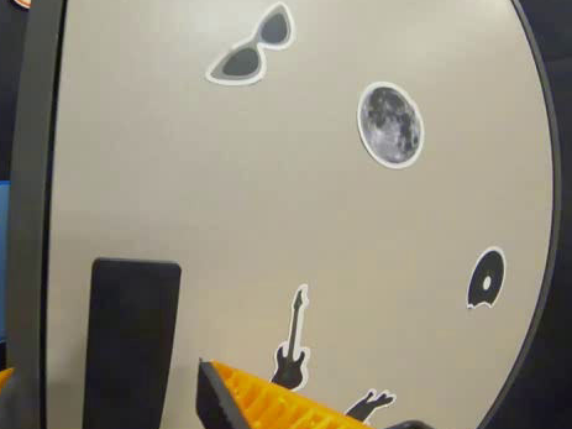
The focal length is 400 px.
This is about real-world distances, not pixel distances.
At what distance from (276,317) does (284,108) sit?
0.110 meters

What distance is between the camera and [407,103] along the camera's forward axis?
22.4 centimetres

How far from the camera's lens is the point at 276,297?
188 mm

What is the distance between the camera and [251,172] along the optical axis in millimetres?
178

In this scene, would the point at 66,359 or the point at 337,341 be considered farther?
the point at 337,341

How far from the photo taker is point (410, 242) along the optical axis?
9.01 inches

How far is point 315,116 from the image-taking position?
0.193 m

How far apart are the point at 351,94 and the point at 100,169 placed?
13.3 centimetres

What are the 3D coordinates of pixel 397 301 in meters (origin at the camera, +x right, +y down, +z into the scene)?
(0.069, 0.055, 0.227)

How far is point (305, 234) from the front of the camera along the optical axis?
0.632 feet

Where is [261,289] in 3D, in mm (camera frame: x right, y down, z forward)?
(-10, 39, 184)

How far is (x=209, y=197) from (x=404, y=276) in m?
0.129

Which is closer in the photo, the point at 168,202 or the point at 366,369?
the point at 168,202

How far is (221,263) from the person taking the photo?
173 mm

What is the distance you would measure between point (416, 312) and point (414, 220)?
0.063 metres

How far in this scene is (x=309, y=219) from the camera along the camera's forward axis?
0.634 feet

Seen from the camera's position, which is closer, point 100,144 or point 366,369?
point 100,144
